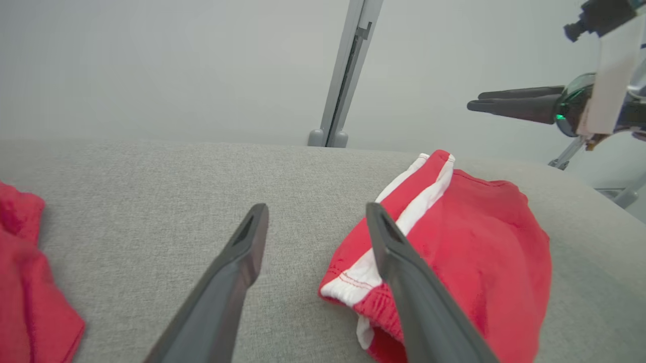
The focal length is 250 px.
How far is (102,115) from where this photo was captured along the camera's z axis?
1.685ft

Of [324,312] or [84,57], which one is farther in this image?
[84,57]

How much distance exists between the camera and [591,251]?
0.28 metres

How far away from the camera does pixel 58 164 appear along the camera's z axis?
0.735 feet

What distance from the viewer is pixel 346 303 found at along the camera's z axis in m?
0.13

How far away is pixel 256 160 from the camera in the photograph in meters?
0.29

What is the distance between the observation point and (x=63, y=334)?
0.12m

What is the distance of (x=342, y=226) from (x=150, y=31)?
51.8 centimetres

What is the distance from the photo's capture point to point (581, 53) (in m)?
0.69

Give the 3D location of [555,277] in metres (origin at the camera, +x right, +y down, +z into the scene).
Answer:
(0.226, 0.082, 0.233)

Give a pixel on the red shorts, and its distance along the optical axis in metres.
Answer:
(469,252), 0.188 metres

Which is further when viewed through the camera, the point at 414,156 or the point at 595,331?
the point at 414,156

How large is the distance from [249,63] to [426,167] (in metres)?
0.43

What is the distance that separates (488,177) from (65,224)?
1.636ft

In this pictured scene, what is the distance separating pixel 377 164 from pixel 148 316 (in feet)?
0.96

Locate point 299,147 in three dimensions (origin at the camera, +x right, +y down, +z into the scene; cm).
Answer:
(-3.3, -6.4, 34.9)

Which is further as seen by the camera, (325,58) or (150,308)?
(325,58)

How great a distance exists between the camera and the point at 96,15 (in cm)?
40.4
